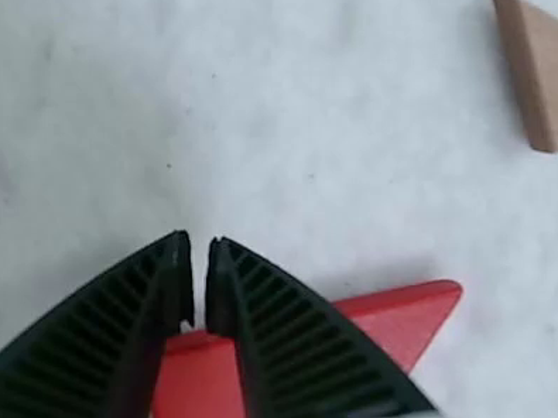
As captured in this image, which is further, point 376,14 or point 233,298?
point 376,14

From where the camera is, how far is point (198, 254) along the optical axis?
0.131 m

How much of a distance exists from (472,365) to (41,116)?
0.345ft

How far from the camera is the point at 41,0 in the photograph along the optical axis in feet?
0.386

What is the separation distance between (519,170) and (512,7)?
1.34 inches

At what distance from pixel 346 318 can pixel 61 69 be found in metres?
0.071

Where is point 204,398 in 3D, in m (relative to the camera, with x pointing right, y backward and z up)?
(-0.015, -0.129, -0.037)

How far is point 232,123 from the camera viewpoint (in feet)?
0.419

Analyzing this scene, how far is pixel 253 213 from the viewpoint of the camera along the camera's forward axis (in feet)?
0.432

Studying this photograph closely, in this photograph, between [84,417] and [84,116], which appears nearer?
[84,417]

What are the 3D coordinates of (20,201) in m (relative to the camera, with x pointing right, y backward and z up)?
(-0.051, -0.123, 0.001)

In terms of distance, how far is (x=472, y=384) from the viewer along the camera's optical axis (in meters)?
0.146

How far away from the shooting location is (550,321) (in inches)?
5.79

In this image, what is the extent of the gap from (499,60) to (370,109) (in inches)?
1.14

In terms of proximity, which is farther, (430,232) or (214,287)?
(430,232)

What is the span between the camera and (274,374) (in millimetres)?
92

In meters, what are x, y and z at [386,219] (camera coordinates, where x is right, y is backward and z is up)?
(0.022, -0.137, -0.002)

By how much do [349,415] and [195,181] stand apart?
0.197 ft

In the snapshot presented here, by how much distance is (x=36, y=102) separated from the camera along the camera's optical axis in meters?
0.120

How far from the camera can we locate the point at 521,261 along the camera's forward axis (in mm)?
144

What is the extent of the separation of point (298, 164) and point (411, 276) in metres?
0.034

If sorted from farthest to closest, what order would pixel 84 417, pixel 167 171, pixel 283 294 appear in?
pixel 167 171
pixel 283 294
pixel 84 417

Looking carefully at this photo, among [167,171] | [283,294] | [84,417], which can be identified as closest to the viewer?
[84,417]
